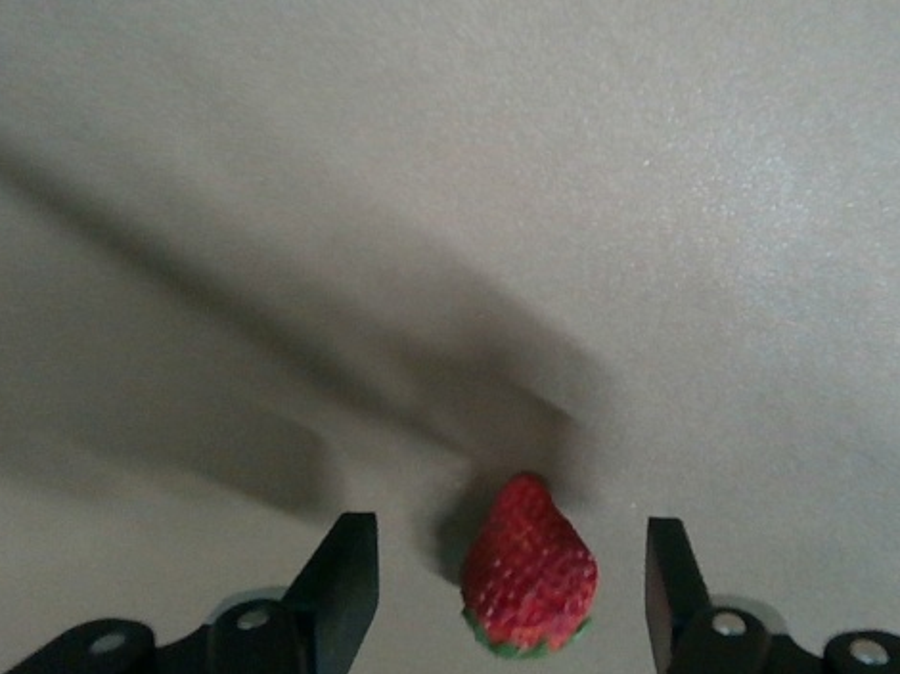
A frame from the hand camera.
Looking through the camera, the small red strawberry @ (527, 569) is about 5.9 in away.
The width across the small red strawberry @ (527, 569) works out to 1.1 in.
